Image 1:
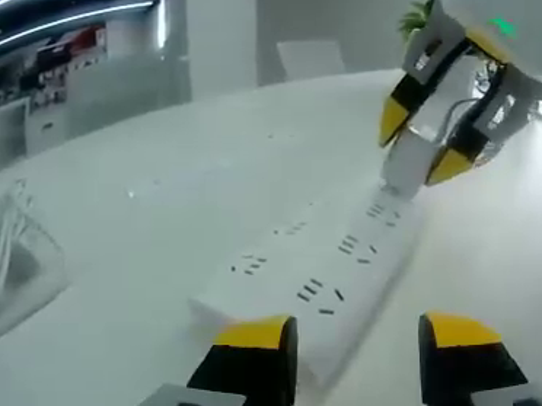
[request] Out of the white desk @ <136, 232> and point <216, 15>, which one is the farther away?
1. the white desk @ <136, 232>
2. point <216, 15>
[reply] 2
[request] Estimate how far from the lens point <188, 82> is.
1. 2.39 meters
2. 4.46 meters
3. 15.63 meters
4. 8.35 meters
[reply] 1
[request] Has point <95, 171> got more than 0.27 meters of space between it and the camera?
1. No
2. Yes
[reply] 2
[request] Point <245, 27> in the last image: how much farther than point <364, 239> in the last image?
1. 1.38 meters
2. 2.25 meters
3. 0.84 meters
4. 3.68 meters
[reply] 2
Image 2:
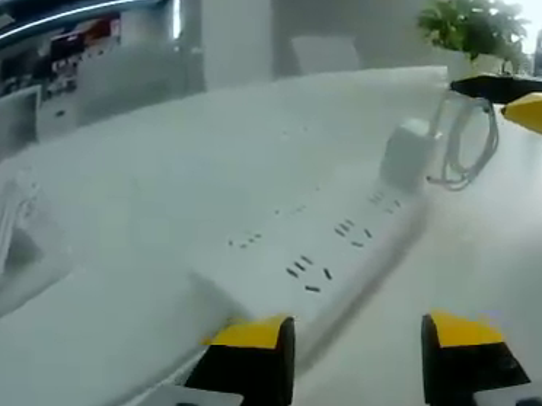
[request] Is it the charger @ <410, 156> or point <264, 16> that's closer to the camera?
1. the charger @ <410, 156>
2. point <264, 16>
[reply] 1
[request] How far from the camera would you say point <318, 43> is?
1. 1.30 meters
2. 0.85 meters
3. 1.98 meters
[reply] 1
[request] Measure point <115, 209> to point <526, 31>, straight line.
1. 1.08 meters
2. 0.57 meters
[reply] 1
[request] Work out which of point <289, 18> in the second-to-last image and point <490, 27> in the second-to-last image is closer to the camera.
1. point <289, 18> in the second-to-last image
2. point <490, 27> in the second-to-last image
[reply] 2
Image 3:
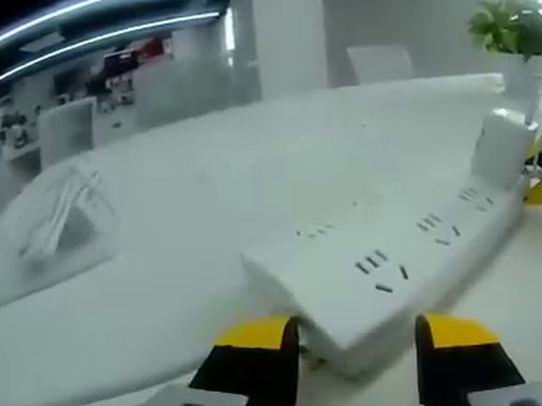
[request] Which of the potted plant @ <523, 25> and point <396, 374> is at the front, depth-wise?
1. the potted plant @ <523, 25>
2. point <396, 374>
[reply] 2
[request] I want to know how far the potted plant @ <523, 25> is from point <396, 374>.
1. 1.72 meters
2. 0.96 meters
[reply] 2
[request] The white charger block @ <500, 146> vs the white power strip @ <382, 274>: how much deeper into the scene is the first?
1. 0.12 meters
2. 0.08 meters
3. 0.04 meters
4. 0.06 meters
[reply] 3
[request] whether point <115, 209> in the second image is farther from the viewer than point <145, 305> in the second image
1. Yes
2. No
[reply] 1
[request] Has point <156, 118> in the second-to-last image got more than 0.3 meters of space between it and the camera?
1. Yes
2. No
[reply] 1
